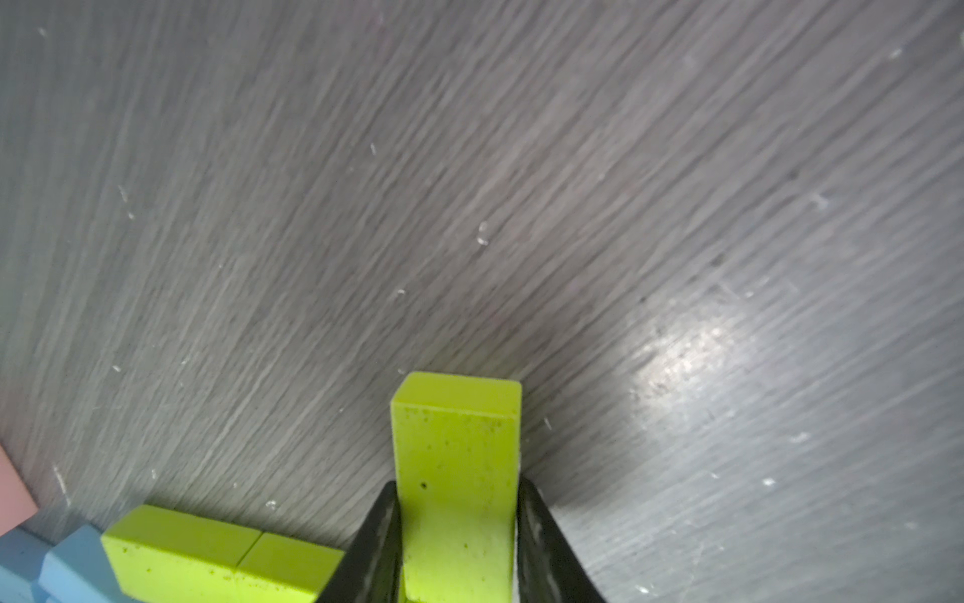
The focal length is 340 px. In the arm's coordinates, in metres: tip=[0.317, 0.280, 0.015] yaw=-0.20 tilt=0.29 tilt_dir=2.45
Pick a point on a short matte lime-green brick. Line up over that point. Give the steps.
Short matte lime-green brick: pixel (457, 443)
Spot straight below the gripper: (469, 496)
Offset right in the image ≈ 0.001 m
Offset up in the image ≈ 0.027 m
Image right, in the arm's axes = (cos(yaw), sin(yaw)) = (cos(-0.20), sin(-0.20)) = (0.980, -0.199)
Image up, in the arm's axes = (-sin(yaw), cos(yaw)) = (0.199, 0.980)
Move = offset right × image right + offset up × image up = 0.001 × (0.980, -0.199) + 0.027 × (0.199, 0.980) = (0.006, 0.026) m
Target = tip + move = (0.317, 0.280) + (0.006, 0.026) = (0.323, 0.306) m
Length of the move = √(0.006² + 0.026²) = 0.027 m
Already lined up (within 0.02 m)? 0.027 ≥ 0.02, so no
